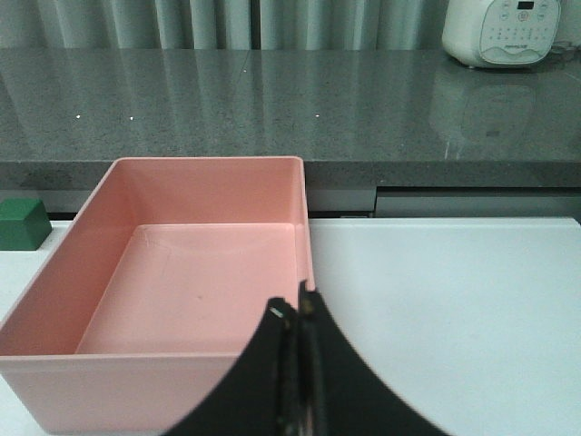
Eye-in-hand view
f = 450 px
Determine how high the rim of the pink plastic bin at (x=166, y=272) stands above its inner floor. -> about 9.7 cm
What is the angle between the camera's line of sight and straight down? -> about 56°
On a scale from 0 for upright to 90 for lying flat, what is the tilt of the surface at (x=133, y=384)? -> about 4°
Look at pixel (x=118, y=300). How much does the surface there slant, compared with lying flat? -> about 0°
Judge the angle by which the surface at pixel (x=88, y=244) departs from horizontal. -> about 87°
